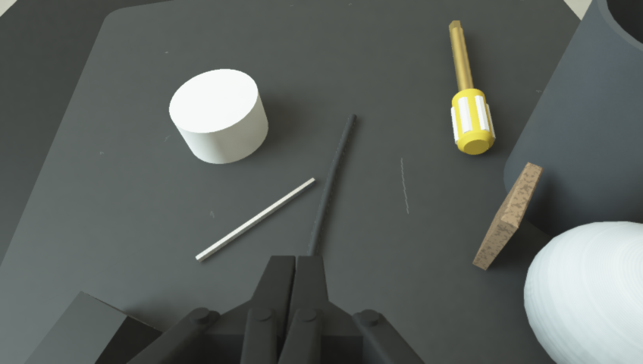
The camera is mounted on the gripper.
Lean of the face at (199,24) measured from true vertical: 90°
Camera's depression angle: 56°
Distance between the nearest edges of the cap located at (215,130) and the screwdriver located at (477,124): 12 centimeters
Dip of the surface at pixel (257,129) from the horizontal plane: 90°
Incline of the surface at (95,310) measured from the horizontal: 0°
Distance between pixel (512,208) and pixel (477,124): 8 centimeters
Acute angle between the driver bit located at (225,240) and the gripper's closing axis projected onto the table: 38°
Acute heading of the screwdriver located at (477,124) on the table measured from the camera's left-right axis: 84°
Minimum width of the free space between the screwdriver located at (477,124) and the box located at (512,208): 4 centimeters
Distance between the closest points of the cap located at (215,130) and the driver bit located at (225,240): 4 centimeters
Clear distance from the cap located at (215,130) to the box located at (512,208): 15 centimeters
